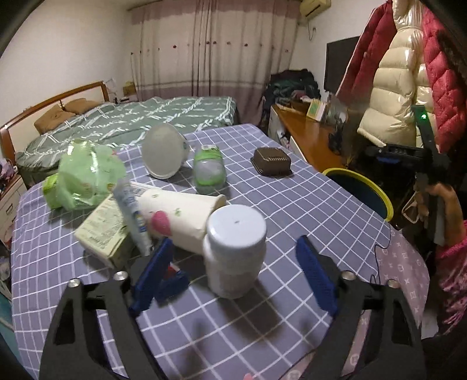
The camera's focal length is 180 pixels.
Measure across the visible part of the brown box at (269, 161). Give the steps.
True size ≈ 7.8 cm
Edges: (250, 161), (291, 162)
Size in pixels = √((291 − 250)² + (162 − 161)²) = 41 px
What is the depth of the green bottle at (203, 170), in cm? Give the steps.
True size ≈ 5.1 cm
Edges: (192, 171), (225, 169)
Size in pixels = √((225 − 192)² + (171 − 169)²) = 33 px
Distance = focal length × true size / size in pixels = 180 × 5.1 / 33 = 27.8 cm
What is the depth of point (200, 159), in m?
0.264
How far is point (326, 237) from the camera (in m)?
0.209
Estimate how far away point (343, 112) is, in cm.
129.2
